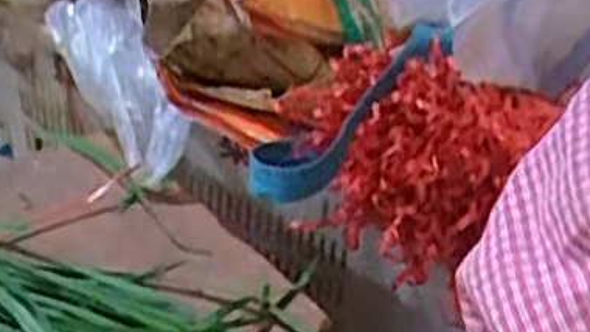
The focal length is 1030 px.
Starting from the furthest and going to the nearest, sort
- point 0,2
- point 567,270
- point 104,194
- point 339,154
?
point 0,2
point 104,194
point 339,154
point 567,270

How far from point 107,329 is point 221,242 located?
16.7 centimetres

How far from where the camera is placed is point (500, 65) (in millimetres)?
829

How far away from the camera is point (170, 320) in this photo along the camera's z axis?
69.2cm

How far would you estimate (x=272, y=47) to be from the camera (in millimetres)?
729

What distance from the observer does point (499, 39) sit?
80.1 cm

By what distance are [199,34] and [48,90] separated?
315mm

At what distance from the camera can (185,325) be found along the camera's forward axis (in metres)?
0.692

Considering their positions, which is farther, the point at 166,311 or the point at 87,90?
the point at 87,90

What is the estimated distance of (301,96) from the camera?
0.724m

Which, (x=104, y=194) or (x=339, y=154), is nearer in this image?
(x=339, y=154)

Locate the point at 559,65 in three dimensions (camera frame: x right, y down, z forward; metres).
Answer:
(0.219, -0.083, 0.873)

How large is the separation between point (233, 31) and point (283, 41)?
0.040 m

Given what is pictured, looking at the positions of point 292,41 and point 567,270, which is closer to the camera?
point 567,270

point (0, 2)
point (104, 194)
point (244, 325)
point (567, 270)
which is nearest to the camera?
point (567, 270)

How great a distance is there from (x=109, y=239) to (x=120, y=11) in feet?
0.664

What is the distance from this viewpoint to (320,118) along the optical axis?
683 mm

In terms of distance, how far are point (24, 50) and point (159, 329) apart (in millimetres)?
394

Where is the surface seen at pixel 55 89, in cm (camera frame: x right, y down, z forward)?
(-23.6, -7.6, 100.8)

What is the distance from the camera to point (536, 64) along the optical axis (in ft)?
2.815

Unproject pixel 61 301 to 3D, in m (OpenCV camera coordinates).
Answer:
(-0.158, 0.092, 0.687)

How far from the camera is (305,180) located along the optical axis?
64.4cm

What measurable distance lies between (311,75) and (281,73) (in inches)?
1.06
